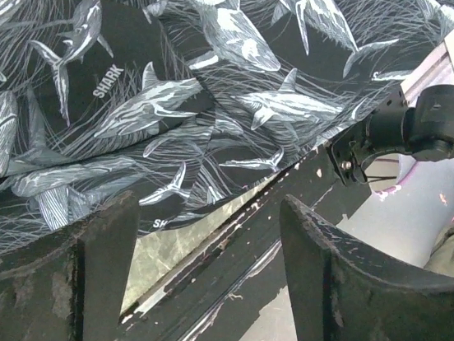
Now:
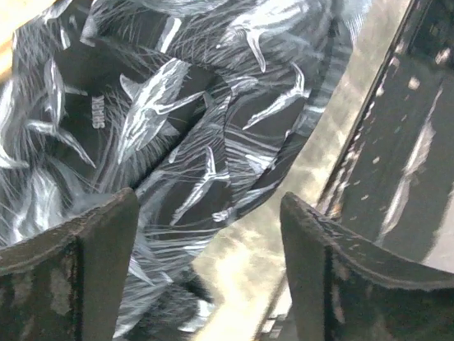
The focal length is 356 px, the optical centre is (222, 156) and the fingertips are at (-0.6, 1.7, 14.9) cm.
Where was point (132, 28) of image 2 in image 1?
[180, 33]
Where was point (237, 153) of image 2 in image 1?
[204, 181]
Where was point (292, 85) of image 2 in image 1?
[269, 156]
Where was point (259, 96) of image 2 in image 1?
[241, 147]
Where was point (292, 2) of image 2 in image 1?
[301, 106]
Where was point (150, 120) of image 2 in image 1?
[144, 115]
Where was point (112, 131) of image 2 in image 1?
[106, 104]
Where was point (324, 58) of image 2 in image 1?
[300, 153]
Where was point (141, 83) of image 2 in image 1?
[160, 80]
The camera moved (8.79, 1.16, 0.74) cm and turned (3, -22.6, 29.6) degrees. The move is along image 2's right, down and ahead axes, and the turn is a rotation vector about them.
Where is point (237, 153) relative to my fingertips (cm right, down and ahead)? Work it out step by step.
Same point in image 1: (204, 181)
Lens distortion: small
With the camera's turn undone = (204, 181) rotated by (-3, 22.6, -29.6) degrees = (365, 170)
Parallax in x = 365 - 237 = 128 px
Pixels from centre = 365 - 222 = 143 px
Depth = (focal length * move right - pixels from centre * move ahead) / parallax = (356 * 8.79 - 143 * 0.74) / 128 = (3129.24 - 105.82) / 128 = 3023.42 / 128 = 23.6 cm
Right of the camera = (x - centre x) * depth / focal length = (237 - 222) * 23.6 / 356 = 1.0 cm
Down from the camera = (y - centre y) * depth / focal length = (153 - 156) * 23.6 / 356 = -0.2 cm
Offset = (right, down, depth) - fingertips = (1.0, -0.2, 23.6) - (-0.6, 1.7, 14.9) = (1.6, -1.9, 8.7) cm
Between the fingers? no
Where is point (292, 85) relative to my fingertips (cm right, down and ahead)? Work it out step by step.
Same point in image 1: (269, 156)
Lens distortion: small
With the camera's turn undone = (269, 156) rotated by (-3, 22.6, -29.6) degrees = (419, 110)
Parallax in x = 419 - 292 = 127 px
Pixels from centre = 419 - 222 = 197 px
Depth = (focal length * move right - pixels from centre * move ahead) / parallax = (356 * 8.79 - 197 * 0.74) / 127 = (3129.24 - 145.78) / 127 = 2983.46 / 127 = 23.5 cm
Right of the camera = (x - centre x) * depth / focal length = (292 - 222) * 23.5 / 356 = 4.6 cm
Down from the camera = (y - centre y) * depth / focal length = (85 - 156) * 23.5 / 356 = -4.7 cm
Offset = (right, down, depth) - fingertips = (4.6, -4.7, 23.5) - (-0.6, 1.7, 14.9) = (5.2, -6.4, 8.6) cm
Between the fingers? no
